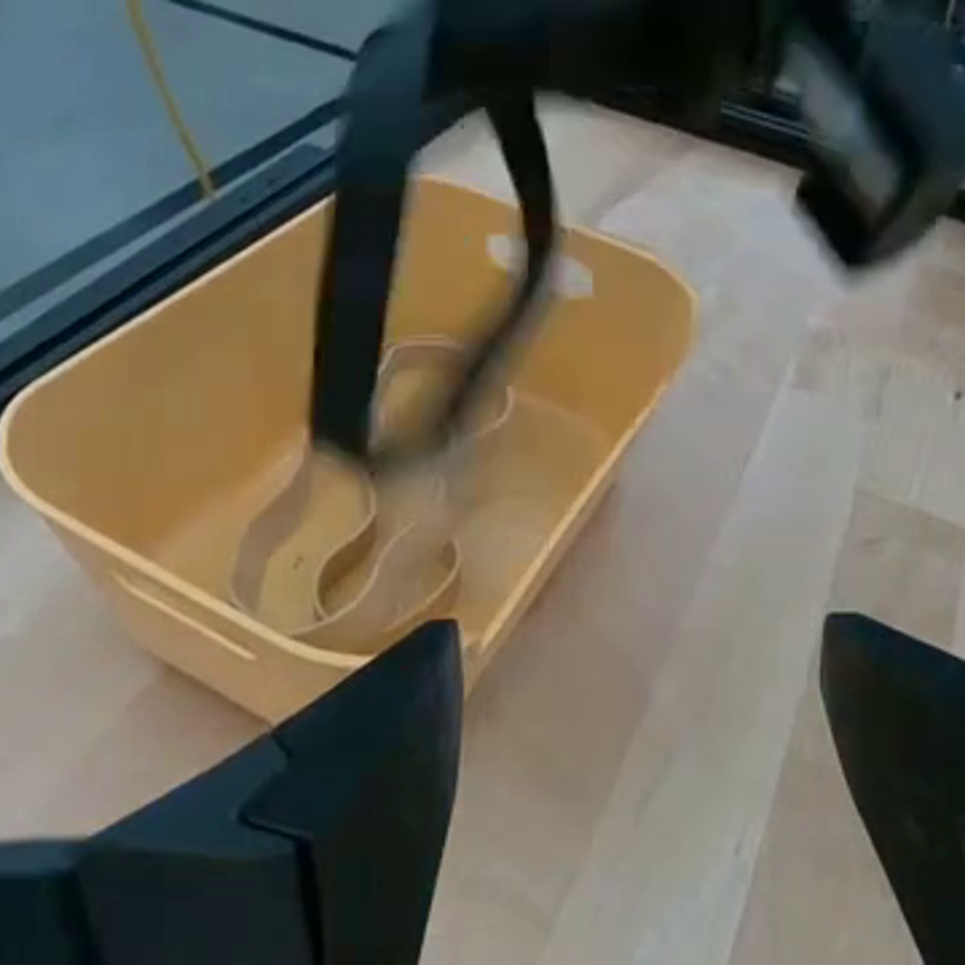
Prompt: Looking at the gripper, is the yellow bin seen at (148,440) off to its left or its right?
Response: left

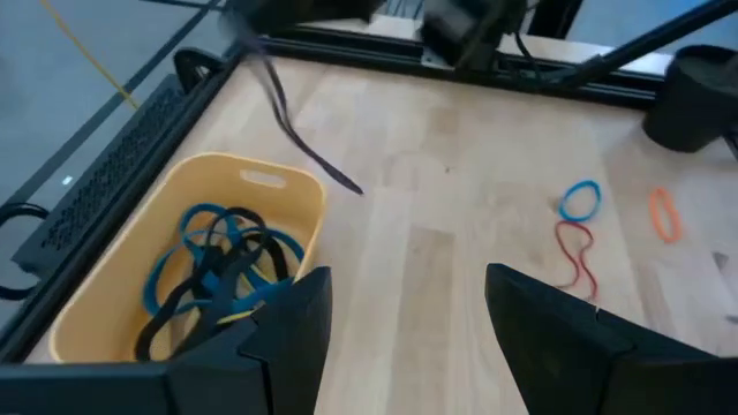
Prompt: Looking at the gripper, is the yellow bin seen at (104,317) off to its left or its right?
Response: left

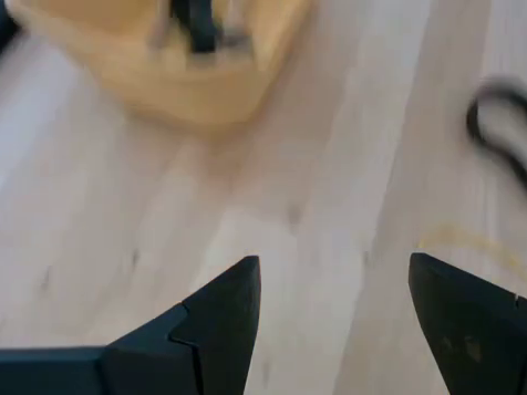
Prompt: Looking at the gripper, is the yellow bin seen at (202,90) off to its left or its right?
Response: left

